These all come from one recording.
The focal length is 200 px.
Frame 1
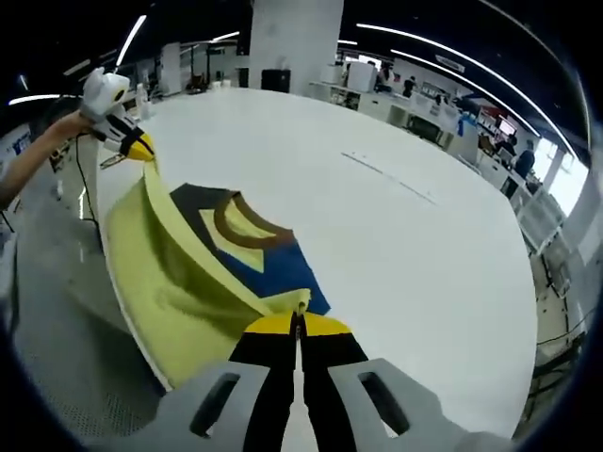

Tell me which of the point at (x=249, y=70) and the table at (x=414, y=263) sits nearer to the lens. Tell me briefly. The table at (x=414, y=263) is closer.
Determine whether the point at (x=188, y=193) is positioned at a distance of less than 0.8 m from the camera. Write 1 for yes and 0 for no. 1
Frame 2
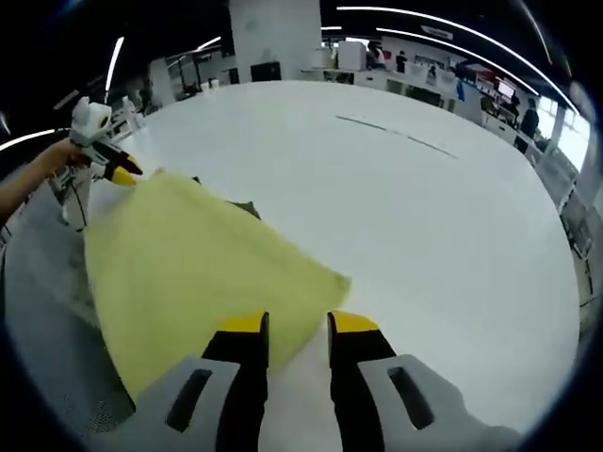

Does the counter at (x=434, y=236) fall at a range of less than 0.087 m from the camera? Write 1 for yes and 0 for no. 0
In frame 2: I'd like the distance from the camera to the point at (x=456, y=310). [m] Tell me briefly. The point at (x=456, y=310) sits about 0.12 m away.
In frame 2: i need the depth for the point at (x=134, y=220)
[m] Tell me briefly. That's 0.22 m.
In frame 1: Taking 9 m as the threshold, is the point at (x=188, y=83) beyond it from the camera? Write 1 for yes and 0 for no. 0
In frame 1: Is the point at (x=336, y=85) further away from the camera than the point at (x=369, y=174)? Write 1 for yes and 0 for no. 1
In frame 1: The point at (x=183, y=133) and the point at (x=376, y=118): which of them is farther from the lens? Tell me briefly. It would be the point at (x=376, y=118).
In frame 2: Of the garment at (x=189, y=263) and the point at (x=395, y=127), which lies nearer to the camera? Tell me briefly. Closer: the garment at (x=189, y=263)
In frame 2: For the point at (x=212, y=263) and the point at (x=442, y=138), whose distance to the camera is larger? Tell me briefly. The point at (x=442, y=138) sits farther back.
